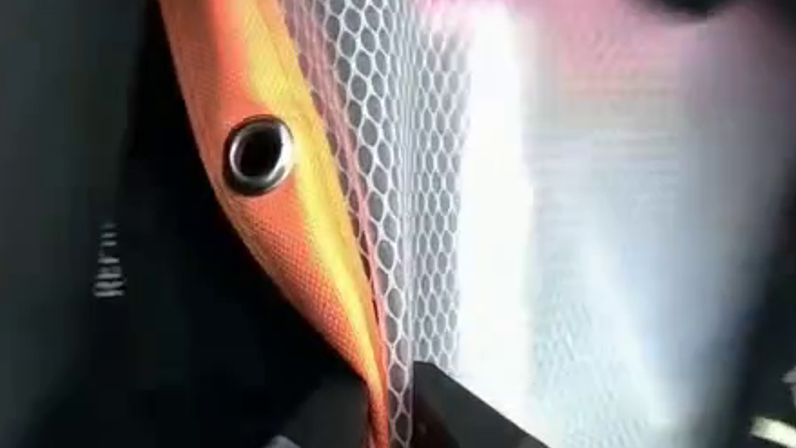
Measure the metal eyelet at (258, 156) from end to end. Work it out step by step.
Actual span ≈ 1.1 cm
Edges: (258, 120), (258, 193)
Span in pixels = 193 − 120 = 73 px
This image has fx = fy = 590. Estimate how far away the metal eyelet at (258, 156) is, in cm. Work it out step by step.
Distance from the camera = focal length × actual span ÷ span in pixels = 590 × 1.1 ÷ 73 = 8.9 cm
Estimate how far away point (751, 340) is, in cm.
16.2
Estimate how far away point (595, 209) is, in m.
0.15
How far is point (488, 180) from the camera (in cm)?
13.5
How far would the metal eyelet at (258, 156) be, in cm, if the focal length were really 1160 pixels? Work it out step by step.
Distance from the camera = focal length × actual span ÷ span in pixels = 1160 × 1.1 ÷ 73 = 17.5 cm
